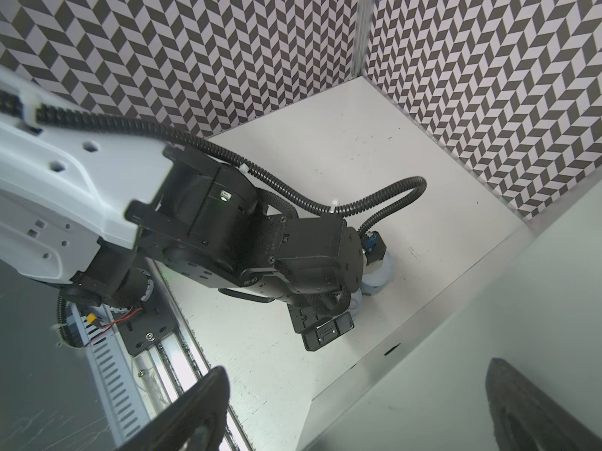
Estimate depth: the spot at (x=601, y=397). Answer: 8.6 centimeters from the camera.
How far does the spot at (x=131, y=194) lie from the point of view of this shot? Answer: Estimated at 16.9 centimeters.
Camera distance of the spot at (x=448, y=129)? Answer: Approximately 62.2 centimeters.
Please tell me the depth of the spot at (x=107, y=25) as seen from the camera. Answer: Looks like 51.5 centimeters.
How far is the spot at (x=536, y=201) from where the picture was taken? Answer: 49.5 centimeters.
Looking at this photo, what's the depth of the spot at (x=58, y=340)? Answer: The camera is 46.5 centimeters from the spot at (x=58, y=340).
So how far is the spot at (x=448, y=129) from the spot at (x=107, y=25)? Answer: Best guess: 71.8 centimeters.
Distance between the spot at (x=58, y=340) and the spot at (x=601, y=397) please Answer: About 63.6 centimeters apart.
